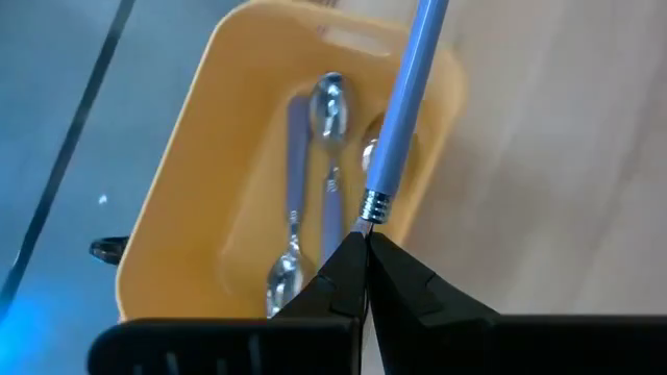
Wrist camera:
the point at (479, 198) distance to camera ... 22.0 centimeters
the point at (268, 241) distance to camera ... 24.9 centimeters
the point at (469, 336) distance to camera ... 4.2 centimeters
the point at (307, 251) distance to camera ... 24.1 centimeters
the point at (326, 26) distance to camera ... 18.6 centimeters
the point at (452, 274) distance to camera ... 22.0 centimeters
